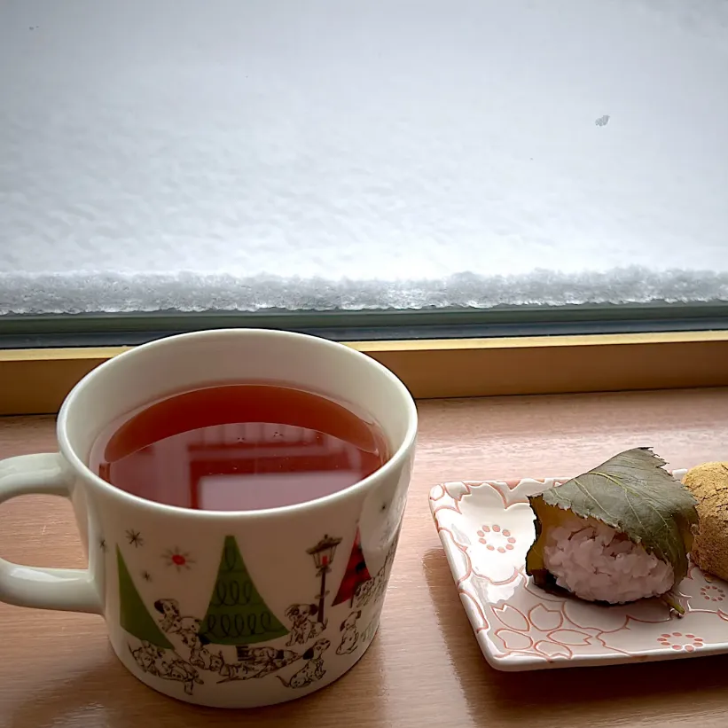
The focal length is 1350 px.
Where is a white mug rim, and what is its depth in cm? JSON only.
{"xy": [245, 513], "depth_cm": 31.3}
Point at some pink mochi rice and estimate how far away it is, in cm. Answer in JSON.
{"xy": [603, 563], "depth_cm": 38.7}
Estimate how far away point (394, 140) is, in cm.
51.0
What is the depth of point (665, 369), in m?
0.52
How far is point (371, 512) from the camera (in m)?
0.33
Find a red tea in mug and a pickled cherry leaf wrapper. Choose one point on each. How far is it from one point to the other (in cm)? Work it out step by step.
Red tea in mug: pixel (238, 448), depth ≈ 36.1 cm
Pickled cherry leaf wrapper: pixel (622, 509), depth ≈ 38.5 cm
Difference in the image plane ≈ 10.7 cm
Depth difference = 38.5 - 36.1 = 2.4 cm
Total distance = sqrt(difference in the image plane^2 + depth difference^2) = sqrt(10.7^2 + 2.4^2) = 11.0 cm
